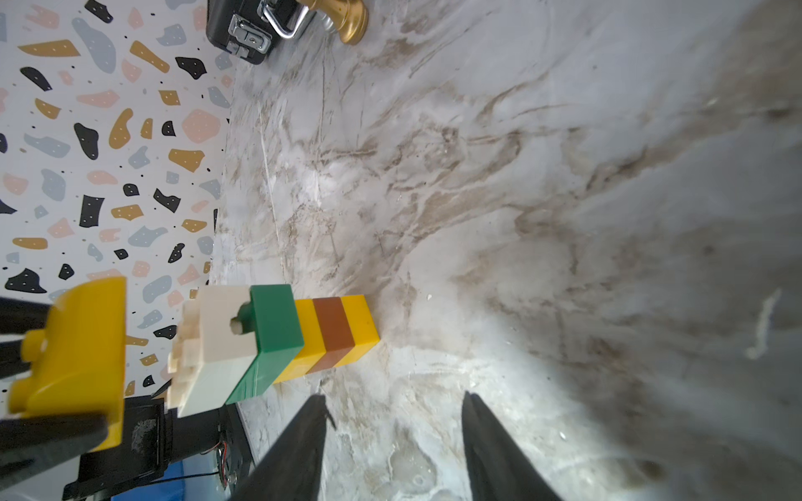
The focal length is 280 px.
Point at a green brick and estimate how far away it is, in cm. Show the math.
Location: (271, 314)
Edge pixels: (262, 393), (277, 285)
Span in pixels = sqrt((277 - 262)**2 + (393 - 285)**2) = 109 px
Actual span ~ 5.4 cm
Depth = focal length * actual span / span in pixels = 280 * 5.4 / 109 = 13.9 cm
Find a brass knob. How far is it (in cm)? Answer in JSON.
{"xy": [343, 18], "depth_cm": 20.0}
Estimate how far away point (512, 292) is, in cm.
12.0
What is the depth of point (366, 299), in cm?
19.1
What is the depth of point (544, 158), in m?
0.113
